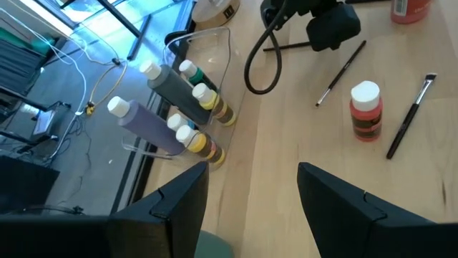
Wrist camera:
Operator: Moving the center of a region of interest from the white cap at pixel <366, 90> over to the lilac bottle at pixel <139, 120>, is the horizontal move to the left or right?
Robot: left
Operator: If the white cap at pixel <366, 90> should be pushed away from the lilac bottle at pixel <139, 120>, do the fingers go on its left or right side in the camera image?
Robot: left
